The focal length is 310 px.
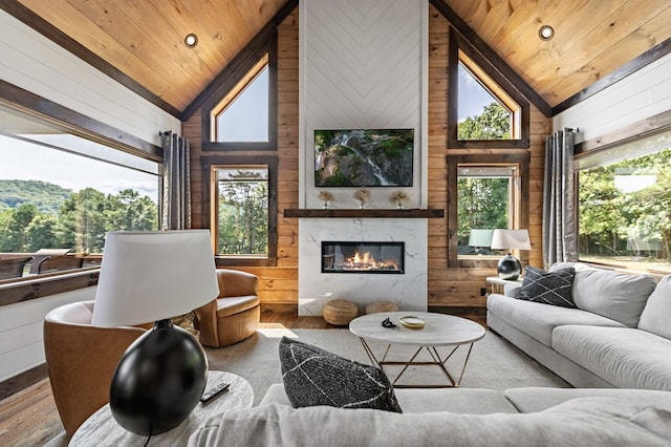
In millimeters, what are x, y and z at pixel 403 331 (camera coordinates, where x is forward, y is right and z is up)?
(2324, 511, -812)

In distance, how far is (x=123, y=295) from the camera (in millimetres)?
900

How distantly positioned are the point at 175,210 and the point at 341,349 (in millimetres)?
2849

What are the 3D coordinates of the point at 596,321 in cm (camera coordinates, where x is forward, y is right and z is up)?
(255, 216, -81)

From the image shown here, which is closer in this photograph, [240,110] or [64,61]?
[64,61]

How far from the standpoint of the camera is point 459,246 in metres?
4.52

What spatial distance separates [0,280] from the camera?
2326 mm

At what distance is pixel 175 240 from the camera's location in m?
1.00

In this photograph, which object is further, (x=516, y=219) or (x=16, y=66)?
(x=516, y=219)

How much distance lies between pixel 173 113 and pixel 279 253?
8.30 ft

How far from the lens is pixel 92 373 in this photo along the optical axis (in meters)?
1.68

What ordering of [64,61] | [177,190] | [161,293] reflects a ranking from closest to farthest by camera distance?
[161,293] → [64,61] → [177,190]

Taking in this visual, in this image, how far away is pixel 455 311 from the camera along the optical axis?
14.7 ft

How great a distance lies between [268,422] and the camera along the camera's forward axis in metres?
0.69

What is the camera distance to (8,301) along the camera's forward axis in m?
2.30

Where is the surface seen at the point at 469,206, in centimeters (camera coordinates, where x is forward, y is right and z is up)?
(454, 197, 26)

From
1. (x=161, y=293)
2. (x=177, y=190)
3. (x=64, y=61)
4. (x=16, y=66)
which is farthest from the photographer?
(x=177, y=190)

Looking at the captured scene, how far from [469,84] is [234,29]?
3.44 metres

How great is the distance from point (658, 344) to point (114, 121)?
5135mm

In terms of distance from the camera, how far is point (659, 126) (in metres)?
2.93

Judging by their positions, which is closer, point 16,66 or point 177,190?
point 16,66

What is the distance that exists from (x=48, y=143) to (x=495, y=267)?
5.30m

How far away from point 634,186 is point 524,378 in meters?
2.45
